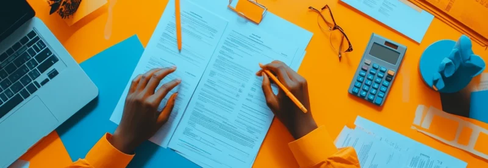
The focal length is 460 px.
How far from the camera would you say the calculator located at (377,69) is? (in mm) 1041mm
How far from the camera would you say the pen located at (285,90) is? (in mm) 983mm
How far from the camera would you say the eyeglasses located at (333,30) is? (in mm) 1055mm
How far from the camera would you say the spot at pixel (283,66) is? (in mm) 1017mm
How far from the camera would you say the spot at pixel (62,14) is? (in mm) 1024mm
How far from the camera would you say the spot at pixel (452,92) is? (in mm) 1050mm
